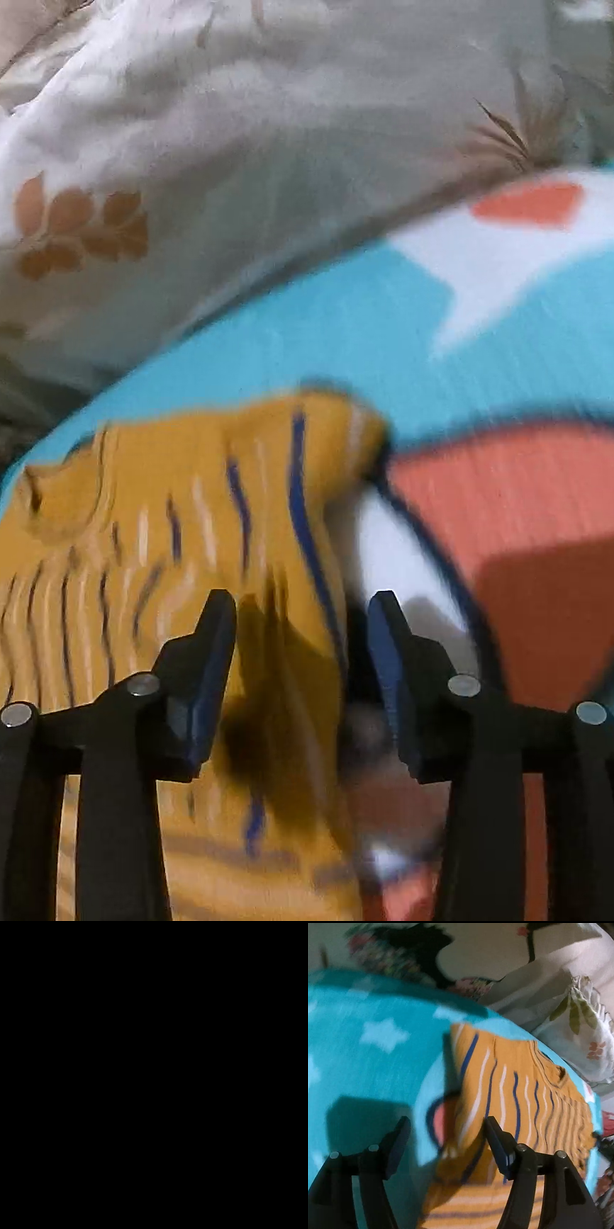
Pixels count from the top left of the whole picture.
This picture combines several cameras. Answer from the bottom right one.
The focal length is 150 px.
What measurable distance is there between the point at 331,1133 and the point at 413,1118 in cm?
9.0

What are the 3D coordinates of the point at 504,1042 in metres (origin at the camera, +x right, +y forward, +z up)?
(0.069, 0.214, 0.052)

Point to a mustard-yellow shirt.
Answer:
(515, 1087)

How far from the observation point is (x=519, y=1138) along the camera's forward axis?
0.135 metres

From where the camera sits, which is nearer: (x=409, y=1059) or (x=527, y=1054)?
(x=409, y=1059)

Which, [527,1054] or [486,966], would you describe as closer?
[486,966]

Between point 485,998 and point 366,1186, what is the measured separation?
35.5cm

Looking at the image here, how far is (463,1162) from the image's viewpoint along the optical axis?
0.347 feet

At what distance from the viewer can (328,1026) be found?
0.388ft

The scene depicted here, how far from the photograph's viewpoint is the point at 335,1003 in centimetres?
13.0

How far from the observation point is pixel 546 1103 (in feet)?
0.599

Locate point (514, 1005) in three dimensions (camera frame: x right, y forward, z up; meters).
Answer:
(0.128, 0.292, 0.164)

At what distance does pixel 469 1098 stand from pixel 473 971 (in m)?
0.168

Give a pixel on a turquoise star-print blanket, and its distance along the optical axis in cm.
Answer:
(332, 1044), 11.6 cm

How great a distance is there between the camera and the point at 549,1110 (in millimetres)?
181

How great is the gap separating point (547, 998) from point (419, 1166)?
14.10 inches

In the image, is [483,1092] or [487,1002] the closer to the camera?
[483,1092]

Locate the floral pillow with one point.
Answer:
(590, 1036)

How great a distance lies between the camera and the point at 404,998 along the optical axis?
180 millimetres

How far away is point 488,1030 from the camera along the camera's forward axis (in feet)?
0.743
